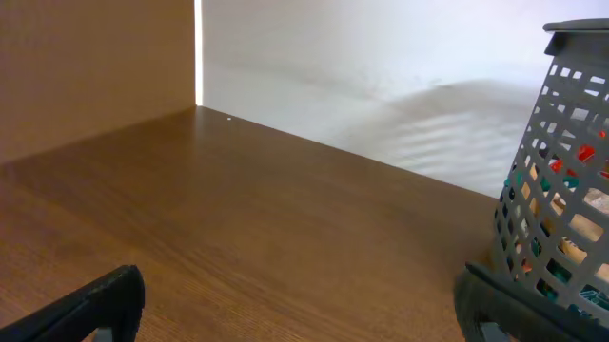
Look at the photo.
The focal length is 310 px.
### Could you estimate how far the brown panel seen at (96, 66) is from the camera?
Around 51.3 centimeters.

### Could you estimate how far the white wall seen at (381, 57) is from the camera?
Around 56.1 centimeters.

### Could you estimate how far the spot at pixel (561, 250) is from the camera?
Around 25.1 centimeters.

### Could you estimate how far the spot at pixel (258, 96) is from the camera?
Around 69.6 centimeters.

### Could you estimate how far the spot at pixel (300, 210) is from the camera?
Around 43.9 centimeters.

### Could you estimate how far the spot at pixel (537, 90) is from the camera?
Around 48.5 centimeters.

